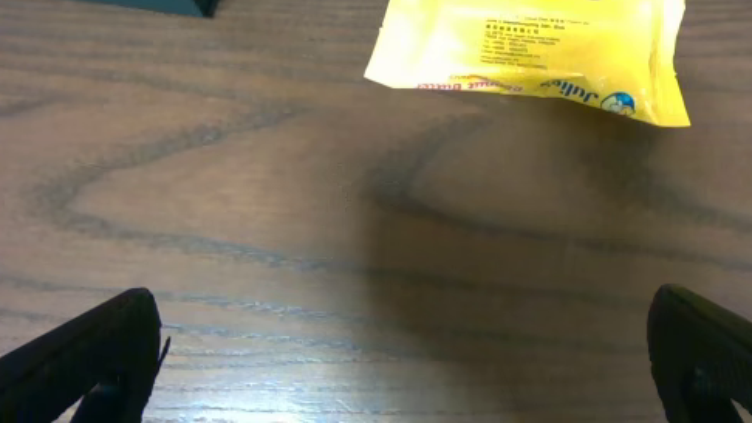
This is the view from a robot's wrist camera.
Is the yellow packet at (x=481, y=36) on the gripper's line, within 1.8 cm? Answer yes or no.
No
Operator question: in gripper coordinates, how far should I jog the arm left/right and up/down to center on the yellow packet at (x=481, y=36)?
34 mm right and 26 mm up.
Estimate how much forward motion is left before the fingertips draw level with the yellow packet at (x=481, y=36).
130 mm forward.
